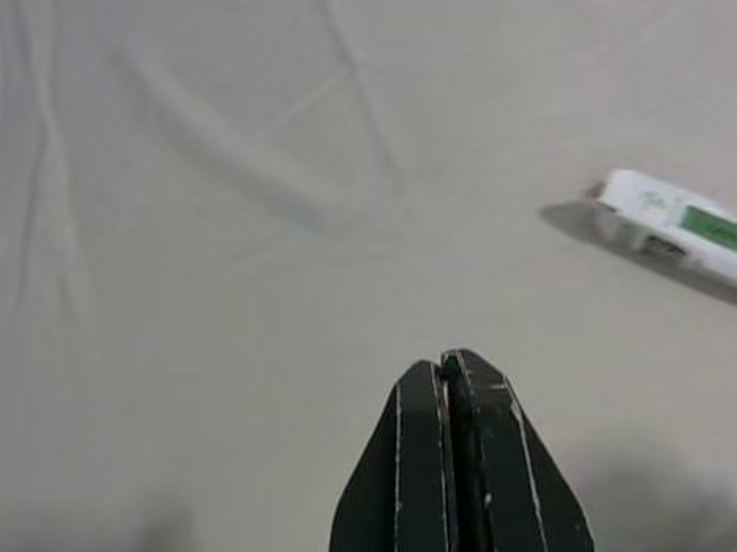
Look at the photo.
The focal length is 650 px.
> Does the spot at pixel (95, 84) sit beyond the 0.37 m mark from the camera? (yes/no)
Yes.
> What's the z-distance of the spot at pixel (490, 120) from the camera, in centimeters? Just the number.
47.1
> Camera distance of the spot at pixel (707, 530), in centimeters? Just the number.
34.4
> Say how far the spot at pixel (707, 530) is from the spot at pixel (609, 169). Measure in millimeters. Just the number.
232
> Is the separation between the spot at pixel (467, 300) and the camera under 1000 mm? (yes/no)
Yes.
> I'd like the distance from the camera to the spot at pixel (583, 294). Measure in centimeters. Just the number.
39.1
